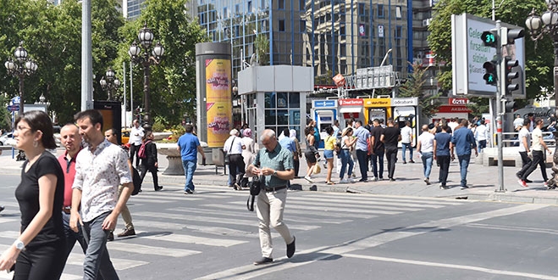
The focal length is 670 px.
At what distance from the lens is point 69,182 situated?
249 inches

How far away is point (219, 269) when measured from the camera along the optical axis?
766 cm

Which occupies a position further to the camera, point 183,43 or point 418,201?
point 183,43

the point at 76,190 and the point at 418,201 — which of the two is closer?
the point at 76,190

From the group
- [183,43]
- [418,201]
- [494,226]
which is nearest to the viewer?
[494,226]

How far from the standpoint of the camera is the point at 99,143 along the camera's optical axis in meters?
5.79

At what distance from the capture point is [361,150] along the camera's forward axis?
1936cm

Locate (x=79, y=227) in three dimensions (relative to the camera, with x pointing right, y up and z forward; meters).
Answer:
(-1.76, -0.77, 5.95)

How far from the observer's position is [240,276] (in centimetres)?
732

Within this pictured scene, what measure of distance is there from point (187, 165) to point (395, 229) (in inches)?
318

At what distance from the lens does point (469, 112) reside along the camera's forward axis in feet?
212

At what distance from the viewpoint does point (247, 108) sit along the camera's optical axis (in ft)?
115

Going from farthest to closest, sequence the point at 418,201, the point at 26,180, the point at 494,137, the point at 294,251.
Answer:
the point at 494,137 > the point at 418,201 > the point at 294,251 > the point at 26,180

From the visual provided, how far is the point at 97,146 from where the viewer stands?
5788mm

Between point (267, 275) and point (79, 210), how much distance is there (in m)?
2.32

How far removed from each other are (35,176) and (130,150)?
56.8 ft

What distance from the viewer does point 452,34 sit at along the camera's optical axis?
23160 mm

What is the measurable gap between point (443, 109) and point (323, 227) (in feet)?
178

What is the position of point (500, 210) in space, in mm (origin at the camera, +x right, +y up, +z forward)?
(4375, -1378, 13292)

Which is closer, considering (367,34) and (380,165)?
(380,165)

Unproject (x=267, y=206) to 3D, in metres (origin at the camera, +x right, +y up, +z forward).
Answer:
(-0.14, -0.82, 8.33)

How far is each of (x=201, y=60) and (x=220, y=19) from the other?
51.4 meters

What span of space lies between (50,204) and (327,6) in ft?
235
